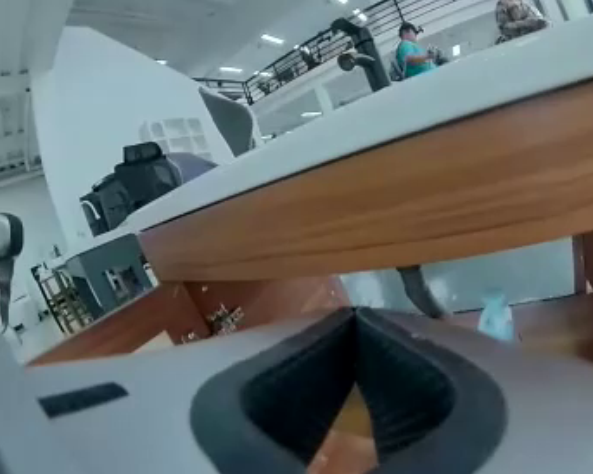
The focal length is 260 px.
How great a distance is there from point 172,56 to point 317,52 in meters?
4.831

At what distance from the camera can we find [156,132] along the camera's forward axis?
357.5 centimetres

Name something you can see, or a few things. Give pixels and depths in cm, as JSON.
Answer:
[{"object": "grey drain pipe", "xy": [417, 289], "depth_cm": 35.3}]

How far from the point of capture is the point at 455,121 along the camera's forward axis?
0.098 m

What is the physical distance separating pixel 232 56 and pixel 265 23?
5.231 ft

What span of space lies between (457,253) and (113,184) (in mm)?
2690

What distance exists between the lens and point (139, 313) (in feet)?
1.053

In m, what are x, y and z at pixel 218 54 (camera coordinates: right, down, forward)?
(-2.785, -5.698, 7.229)

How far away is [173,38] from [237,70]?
2.212 m

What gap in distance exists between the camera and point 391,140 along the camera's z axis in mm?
120

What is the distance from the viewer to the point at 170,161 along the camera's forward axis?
1.457 metres

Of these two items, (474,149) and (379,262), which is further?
(379,262)

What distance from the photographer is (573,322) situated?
0.802ft

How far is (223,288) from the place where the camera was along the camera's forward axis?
0.441m

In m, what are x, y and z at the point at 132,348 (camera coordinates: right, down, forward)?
(-0.205, 0.142, 0.308)

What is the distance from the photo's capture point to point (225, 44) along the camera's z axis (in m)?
6.836

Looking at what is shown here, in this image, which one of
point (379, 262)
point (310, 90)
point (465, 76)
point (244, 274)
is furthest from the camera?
point (310, 90)

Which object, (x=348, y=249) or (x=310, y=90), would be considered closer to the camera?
(x=348, y=249)
